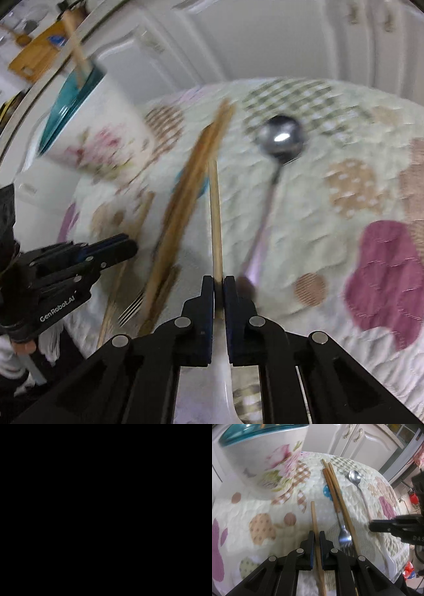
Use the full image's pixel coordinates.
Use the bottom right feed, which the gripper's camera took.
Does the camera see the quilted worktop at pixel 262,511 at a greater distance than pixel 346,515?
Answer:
no
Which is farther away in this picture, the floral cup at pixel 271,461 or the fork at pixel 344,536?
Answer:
the fork
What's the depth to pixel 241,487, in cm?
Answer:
approx. 12.9cm
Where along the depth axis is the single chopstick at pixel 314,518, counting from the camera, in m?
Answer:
approx. 0.140m
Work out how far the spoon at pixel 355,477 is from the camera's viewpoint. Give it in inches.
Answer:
approx. 7.7in
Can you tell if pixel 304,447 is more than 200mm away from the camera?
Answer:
yes
